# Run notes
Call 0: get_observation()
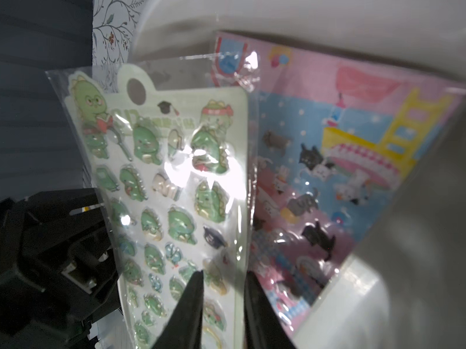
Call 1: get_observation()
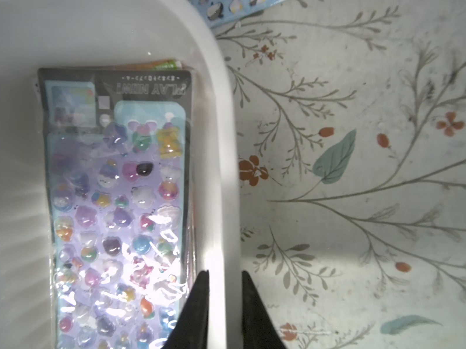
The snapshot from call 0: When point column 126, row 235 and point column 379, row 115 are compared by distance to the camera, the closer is point column 379, row 115.
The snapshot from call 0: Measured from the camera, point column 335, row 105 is 0.068 m away.
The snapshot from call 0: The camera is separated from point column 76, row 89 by 0.099 m.
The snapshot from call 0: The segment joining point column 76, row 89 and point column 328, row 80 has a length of 0.119 m.
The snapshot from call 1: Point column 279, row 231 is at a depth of 0.130 m.
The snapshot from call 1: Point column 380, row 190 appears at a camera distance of 0.120 m.
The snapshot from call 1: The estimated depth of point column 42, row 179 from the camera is 0.125 m.
